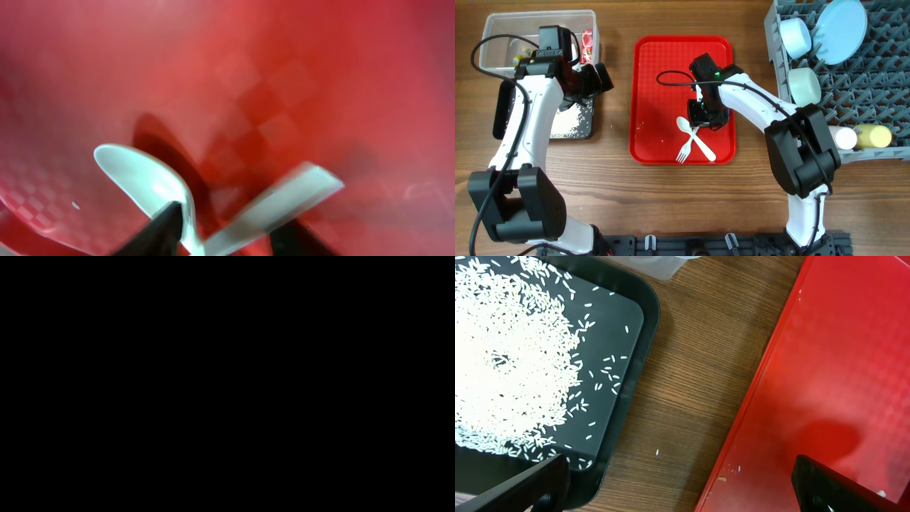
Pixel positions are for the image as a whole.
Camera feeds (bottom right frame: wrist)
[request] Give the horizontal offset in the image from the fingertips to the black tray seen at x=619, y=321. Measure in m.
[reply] Left by 0.054 m.
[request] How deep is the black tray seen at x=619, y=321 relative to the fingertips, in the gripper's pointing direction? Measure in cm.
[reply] About 13.0 cm.
